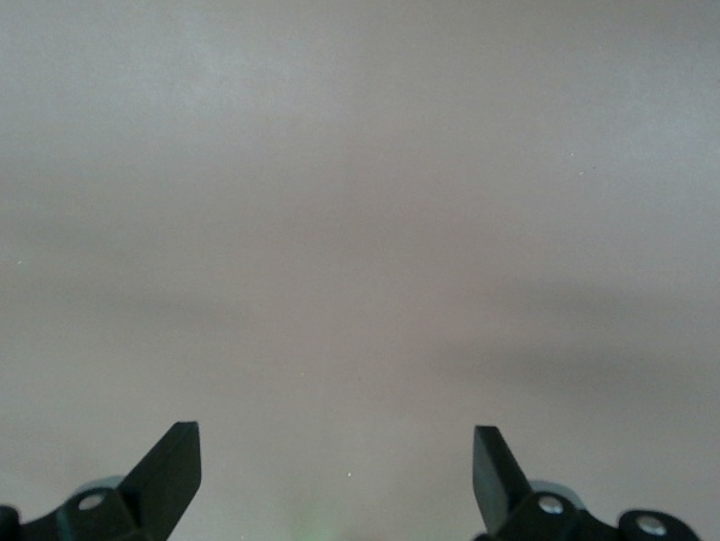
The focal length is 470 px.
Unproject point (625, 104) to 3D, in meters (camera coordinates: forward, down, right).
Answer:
(0.488, -0.179, 0.286)

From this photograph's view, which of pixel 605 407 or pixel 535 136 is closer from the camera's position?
pixel 535 136

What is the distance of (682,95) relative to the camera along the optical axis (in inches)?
18.92

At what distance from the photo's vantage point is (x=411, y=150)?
1.714ft

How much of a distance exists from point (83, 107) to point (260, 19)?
235 mm

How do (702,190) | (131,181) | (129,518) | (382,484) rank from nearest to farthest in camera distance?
(129,518) → (702,190) → (131,181) → (382,484)

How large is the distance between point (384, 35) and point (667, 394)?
1.775 feet

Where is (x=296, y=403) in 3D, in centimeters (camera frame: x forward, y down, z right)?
(61.4, 17.4, -8.2)

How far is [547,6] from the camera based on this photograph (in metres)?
0.474

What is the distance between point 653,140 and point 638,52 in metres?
0.093

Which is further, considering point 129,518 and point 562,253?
point 562,253

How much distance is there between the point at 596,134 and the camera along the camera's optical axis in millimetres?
498

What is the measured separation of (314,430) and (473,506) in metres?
0.239

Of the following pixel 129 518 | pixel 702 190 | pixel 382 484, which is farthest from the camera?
pixel 382 484

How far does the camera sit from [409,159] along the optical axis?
0.525m

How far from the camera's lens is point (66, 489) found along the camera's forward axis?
2.245 feet

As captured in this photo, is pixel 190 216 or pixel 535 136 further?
pixel 190 216

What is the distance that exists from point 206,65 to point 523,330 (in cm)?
48.0

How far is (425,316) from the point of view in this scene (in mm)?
568

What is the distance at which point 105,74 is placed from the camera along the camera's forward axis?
0.536m

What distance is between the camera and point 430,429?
0.604m

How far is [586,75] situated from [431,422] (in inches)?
17.57

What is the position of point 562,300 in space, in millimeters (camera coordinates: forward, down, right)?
(546, 36, 241)
